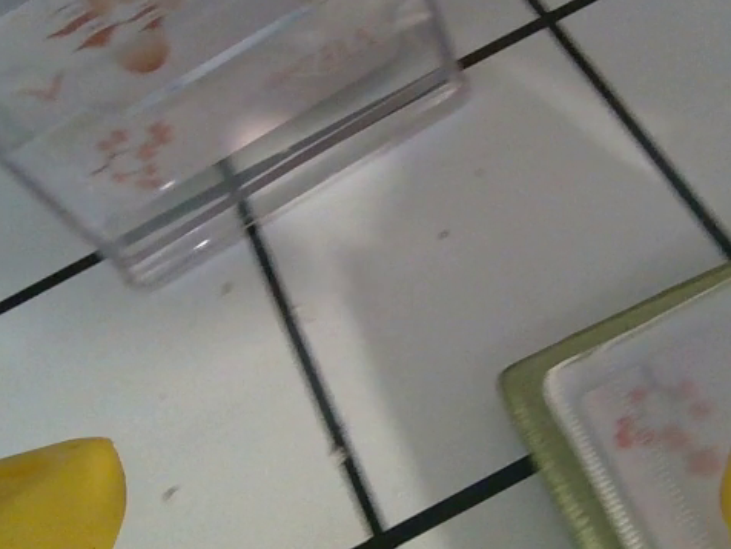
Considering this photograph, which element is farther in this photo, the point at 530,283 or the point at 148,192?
the point at 148,192

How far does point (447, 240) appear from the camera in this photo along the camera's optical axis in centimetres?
15.0

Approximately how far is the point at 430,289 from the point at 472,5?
0.285 ft

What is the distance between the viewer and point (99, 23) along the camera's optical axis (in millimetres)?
136

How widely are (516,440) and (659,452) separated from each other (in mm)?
30

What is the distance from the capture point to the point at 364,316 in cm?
15.0

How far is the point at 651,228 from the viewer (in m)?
0.139

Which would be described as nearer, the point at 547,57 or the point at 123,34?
the point at 123,34

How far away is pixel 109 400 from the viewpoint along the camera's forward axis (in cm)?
15.9

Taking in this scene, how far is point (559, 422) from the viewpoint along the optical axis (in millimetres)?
122

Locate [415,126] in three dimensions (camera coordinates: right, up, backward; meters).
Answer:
(0.014, 0.040, -0.163)

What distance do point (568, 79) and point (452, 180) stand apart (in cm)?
4.2

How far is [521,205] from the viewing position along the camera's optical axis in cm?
14.9

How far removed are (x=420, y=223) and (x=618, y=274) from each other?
0.162ft

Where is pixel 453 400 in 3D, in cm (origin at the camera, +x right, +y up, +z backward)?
(2.0, -2.8, -13.8)

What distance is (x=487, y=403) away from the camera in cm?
13.6
